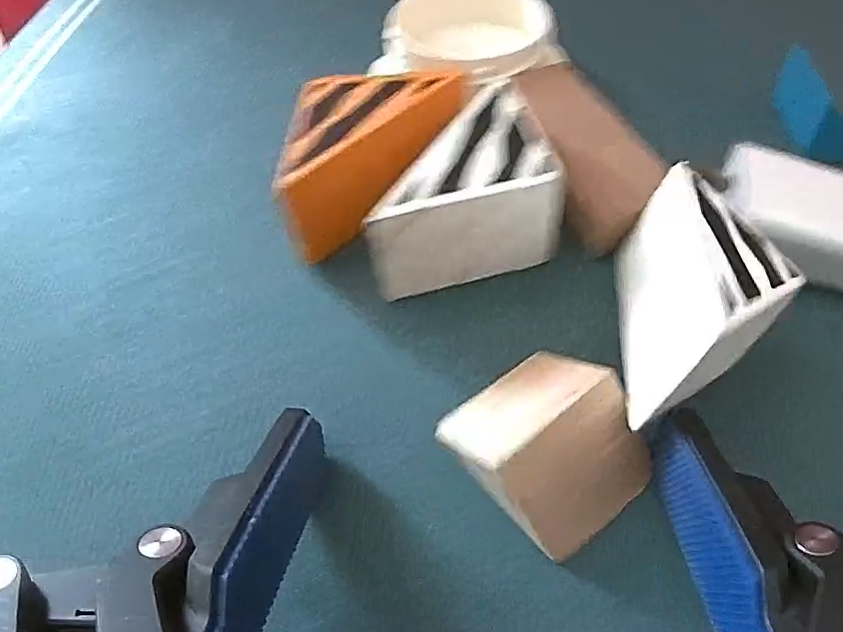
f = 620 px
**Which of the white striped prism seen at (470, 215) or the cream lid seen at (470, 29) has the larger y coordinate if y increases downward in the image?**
The white striped prism

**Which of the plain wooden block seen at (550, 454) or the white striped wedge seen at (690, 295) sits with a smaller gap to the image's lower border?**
The plain wooden block

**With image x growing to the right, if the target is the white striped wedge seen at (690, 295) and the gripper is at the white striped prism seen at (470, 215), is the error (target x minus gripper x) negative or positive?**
Positive

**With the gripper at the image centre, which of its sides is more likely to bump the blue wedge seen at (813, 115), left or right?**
Right

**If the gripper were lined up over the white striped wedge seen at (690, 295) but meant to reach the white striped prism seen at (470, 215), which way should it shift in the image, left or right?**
Left

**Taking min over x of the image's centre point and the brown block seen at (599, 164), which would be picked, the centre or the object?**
The centre

